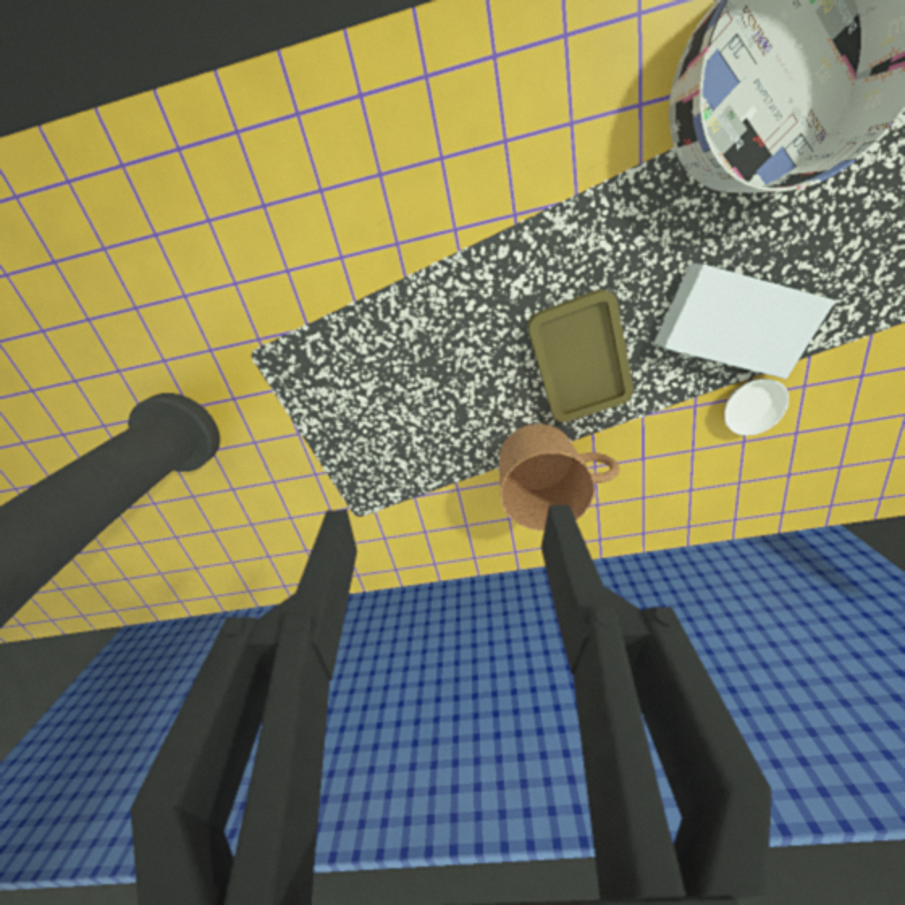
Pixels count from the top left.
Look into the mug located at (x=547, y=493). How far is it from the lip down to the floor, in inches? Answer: About 2.8 inches.
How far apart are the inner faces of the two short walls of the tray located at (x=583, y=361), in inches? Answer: About 3.9 inches.
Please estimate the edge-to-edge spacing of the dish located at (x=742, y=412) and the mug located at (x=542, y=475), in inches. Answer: About 4.8 inches.
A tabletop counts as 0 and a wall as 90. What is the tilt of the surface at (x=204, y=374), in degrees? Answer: About 0°.
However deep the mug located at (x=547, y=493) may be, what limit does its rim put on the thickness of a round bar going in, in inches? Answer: About 3.5 inches.
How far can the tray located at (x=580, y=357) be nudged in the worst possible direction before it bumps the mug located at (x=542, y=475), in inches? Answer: About 0.5 inches.
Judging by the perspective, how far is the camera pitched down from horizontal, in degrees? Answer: About 63°.
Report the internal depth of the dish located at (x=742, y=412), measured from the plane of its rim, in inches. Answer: About 0.5 inches.
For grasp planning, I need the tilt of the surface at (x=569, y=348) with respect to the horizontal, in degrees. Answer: About 0°.
